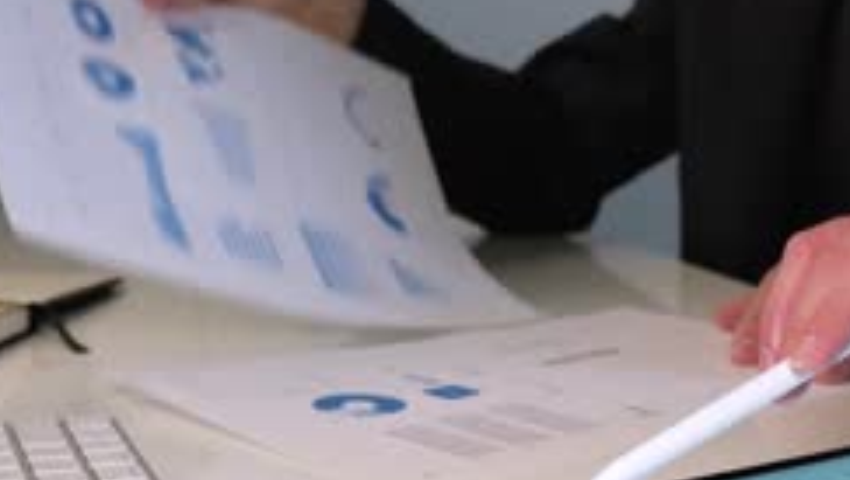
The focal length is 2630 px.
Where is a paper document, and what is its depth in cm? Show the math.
Position in the image: (456, 401)
Edges: (134, 387), (736, 373)
Apparent span = sqrt((736 - 134)^2 + (387 - 373)^2) = 602 px
True span: about 22.5 cm
Distance from the camera = focal length * true span / apparent span = 2630 * 22.5 / 602 = 98.3 cm
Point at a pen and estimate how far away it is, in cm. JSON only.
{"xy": [771, 387], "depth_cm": 84.0}
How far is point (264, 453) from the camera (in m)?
0.906
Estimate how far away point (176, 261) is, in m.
1.010
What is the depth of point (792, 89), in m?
1.381
